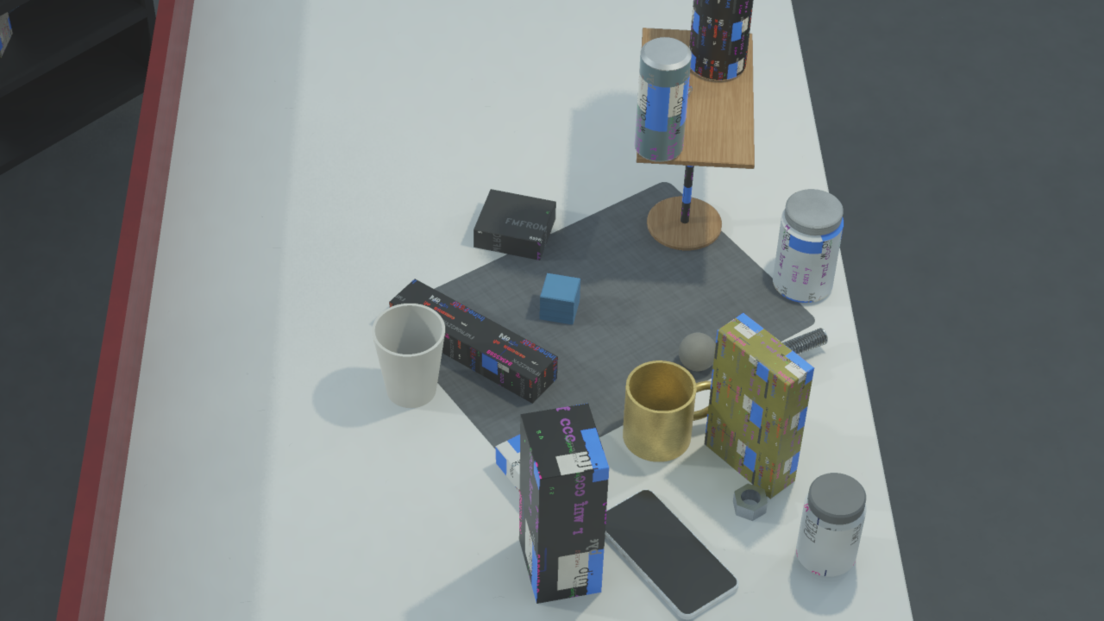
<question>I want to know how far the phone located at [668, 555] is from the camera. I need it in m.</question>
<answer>2.00 m</answer>
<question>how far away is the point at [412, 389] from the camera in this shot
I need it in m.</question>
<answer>2.11 m</answer>
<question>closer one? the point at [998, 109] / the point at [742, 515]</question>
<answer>the point at [742, 515]</answer>
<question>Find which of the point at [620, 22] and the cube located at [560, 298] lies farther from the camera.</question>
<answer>the point at [620, 22]</answer>
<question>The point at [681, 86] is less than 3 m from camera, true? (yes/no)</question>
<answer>yes</answer>
